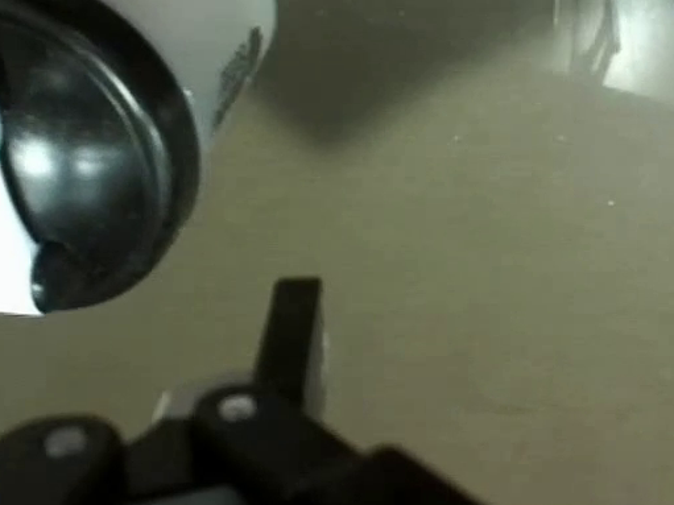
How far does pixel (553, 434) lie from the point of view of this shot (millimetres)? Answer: Around 457 mm.
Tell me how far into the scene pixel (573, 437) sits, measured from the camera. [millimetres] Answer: Around 455 mm.
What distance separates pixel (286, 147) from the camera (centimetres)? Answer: Around 40.7 cm.
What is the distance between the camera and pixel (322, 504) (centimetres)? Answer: Around 9.3 cm.
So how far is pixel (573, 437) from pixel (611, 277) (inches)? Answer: Around 3.7 in.
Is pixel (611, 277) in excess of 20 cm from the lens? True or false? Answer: True.
